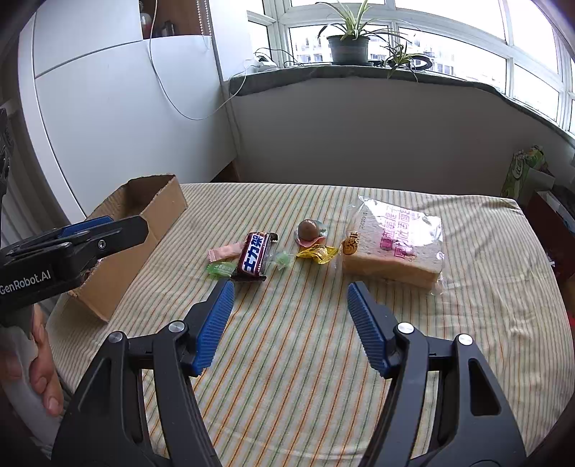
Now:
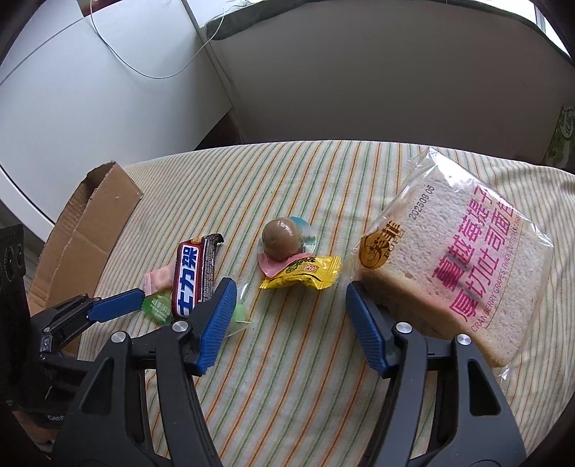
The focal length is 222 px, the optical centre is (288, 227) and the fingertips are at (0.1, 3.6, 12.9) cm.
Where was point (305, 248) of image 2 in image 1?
[321, 235]
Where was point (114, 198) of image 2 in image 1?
[171, 201]
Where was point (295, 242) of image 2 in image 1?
[317, 231]
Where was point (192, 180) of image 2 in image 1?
[236, 200]
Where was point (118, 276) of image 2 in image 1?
[172, 256]
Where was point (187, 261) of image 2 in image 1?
[254, 242]
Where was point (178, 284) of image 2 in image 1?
[246, 254]
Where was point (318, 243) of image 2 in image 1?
[327, 233]
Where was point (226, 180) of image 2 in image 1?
[265, 202]
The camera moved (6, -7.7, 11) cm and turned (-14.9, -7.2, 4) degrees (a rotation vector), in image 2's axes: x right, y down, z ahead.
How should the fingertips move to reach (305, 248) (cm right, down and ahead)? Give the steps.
Same point in image 1: (321, 235)
Lens distortion: small
Without the rotation = (321, 235) rotated by (14.9, 7.2, -4) degrees = (350, 172)
Shift in y = 172 − 248 = -76 px
Pixels from centre = 172 − 227 = -55 px
Depth = (focal length × move down − pixels from centre × move ahead) / shift = (222 × (-7.7) − (-55) × 11) / (-76) = (-1709.4 − (-605)) / (-76) = -1104.4 / (-76) = 14.5 cm
Right of the camera = (x − centre x) × depth / focal length = (305 − 288) × 14.5 / 222 = 1.1 cm
Down from the camera = (y − centre y) × depth / focal length = (248 − 227) × 14.5 / 222 = 1.4 cm
Offset = (right, down, depth) − fingertips = (1.1, 1.4, 14.5) − (0.1, 3.6, 12.9) = (1.0, -2.2, 1.6) cm
If I closed now, would that point be between the fingertips? no
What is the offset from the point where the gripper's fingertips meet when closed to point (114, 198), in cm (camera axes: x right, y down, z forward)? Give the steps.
Same point in image 1: (171, 201)
Lens distortion: too large to triangulate
Depth ≈ 20.6 cm
Right of the camera ≈ -21.1 cm
Down from the camera ≈ -3.5 cm
Offset = (right, down, depth) − fingertips = (-21.1, -3.5, 20.6) − (0.1, 3.6, 12.9) = (-21.2, -7.1, 7.7) cm
If I closed now, would that point be between the fingertips? no
